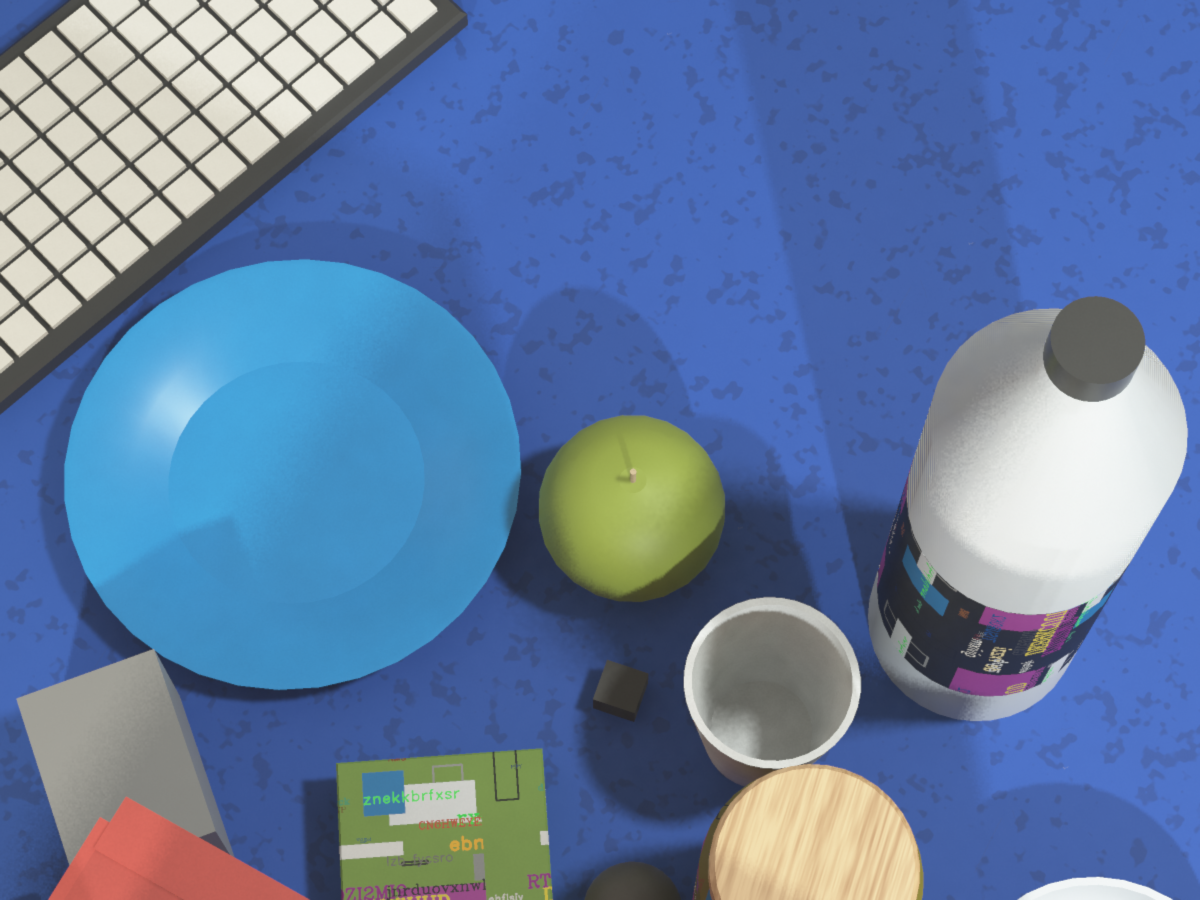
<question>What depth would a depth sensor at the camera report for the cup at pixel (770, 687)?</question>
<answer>45.4 in from the camera.</answer>
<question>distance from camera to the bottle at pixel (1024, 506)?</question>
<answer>It's about 36.4 in away.</answer>
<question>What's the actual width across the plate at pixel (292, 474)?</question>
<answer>My estimate is 7.5 in.</answer>
